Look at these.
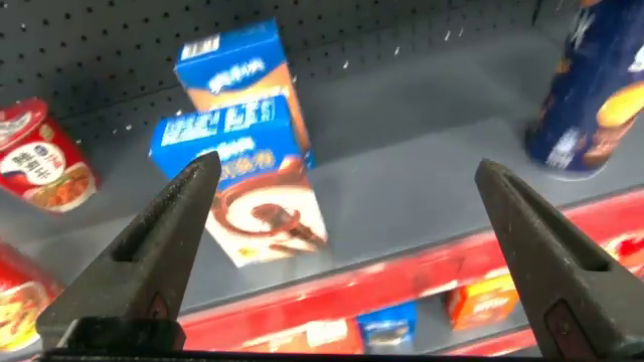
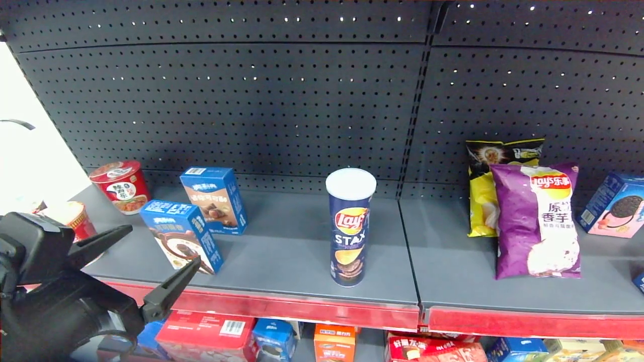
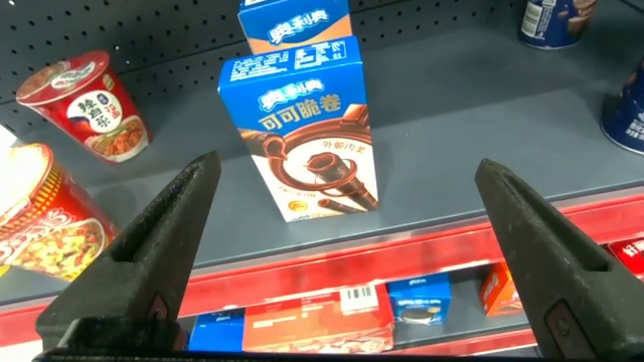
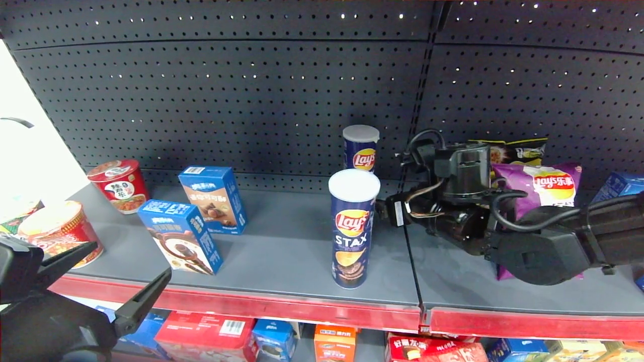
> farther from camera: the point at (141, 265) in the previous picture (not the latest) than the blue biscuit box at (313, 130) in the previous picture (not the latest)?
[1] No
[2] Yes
1
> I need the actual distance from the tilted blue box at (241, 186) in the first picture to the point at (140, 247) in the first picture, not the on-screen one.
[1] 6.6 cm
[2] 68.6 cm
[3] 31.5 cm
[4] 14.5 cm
4
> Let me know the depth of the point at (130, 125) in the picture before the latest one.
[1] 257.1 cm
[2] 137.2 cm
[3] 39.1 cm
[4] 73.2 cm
3
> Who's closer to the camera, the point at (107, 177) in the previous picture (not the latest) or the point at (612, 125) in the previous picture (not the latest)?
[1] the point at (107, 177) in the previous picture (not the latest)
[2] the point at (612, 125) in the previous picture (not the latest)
2
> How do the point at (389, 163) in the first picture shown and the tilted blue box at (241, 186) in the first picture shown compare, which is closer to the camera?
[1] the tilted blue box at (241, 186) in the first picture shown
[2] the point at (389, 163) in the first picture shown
1
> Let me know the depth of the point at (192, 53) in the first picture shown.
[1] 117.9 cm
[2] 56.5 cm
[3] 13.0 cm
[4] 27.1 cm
4
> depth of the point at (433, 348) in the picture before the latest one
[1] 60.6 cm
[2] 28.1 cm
1
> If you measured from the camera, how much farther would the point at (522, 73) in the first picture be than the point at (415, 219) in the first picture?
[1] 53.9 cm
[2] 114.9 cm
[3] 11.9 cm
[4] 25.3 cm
3
